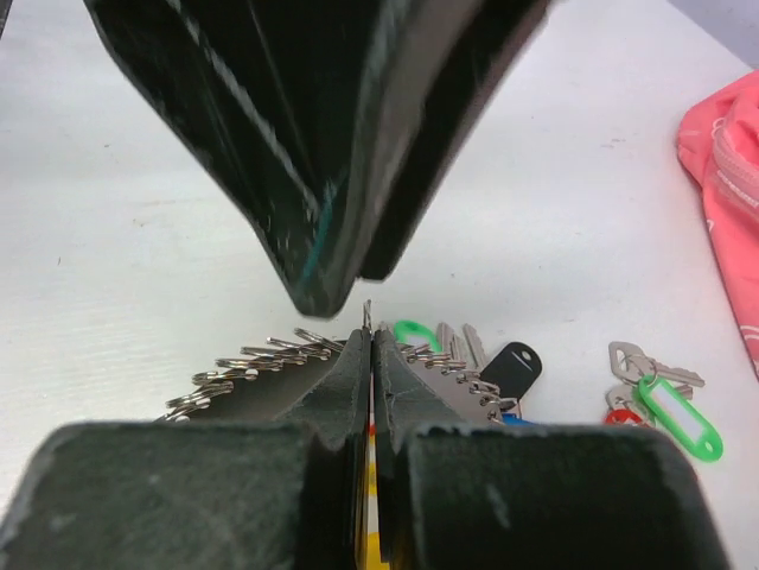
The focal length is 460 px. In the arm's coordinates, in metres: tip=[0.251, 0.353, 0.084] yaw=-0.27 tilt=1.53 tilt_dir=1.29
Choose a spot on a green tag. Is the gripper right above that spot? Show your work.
Green tag: at (673, 410)
Where the gripper would land: (373, 338)
Error right in the picture ≈ 0.165 m
Error up in the picture ≈ 0.011 m (as if seen from straight overhead; perspective puts the point's pixel below the landing spot)
Picture right, in the arm's axes = (cos(yaw), sin(yaw)) = (cos(-0.27), sin(-0.27)) = (0.964, -0.267)
Picture up, in the arm's axes = (-sin(yaw), cos(yaw)) = (0.267, 0.964)
Move = error right · picture right + error up · picture up = 0.165 · (0.964, -0.267) + 0.011 · (0.267, 0.964) = (0.162, -0.033) m
Goal = tip + move = (0.251, 0.353) + (0.162, -0.033) = (0.413, 0.320) m
Length of the move = √(0.162² + (-0.033)²) = 0.165 m
Lined up (within 0.02 m)? 0.165 ≥ 0.02, so no
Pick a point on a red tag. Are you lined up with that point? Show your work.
Red tag: at (620, 415)
Where the gripper would land: (373, 338)
Error right in the picture ≈ 0.135 m
Error up in the picture ≈ 0.008 m (as if seen from straight overhead; perspective puts the point's pixel below the landing spot)
Picture right, in the arm's axes = (cos(yaw), sin(yaw)) = (cos(-0.27), sin(-0.27)) = (0.964, -0.267)
Picture up, in the arm's axes = (-sin(yaw), cos(yaw)) = (0.267, 0.964)
Move = error right · picture right + error up · picture up = 0.135 · (0.964, -0.267) + 0.008 · (0.267, 0.964) = (0.132, -0.028) m
Goal = tip + move = (0.251, 0.353) + (0.132, -0.028) = (0.383, 0.325) m
Length of the move = √(0.132² + (-0.028)²) = 0.135 m
Lined up (within 0.02 m)? 0.135 ≥ 0.02, so no
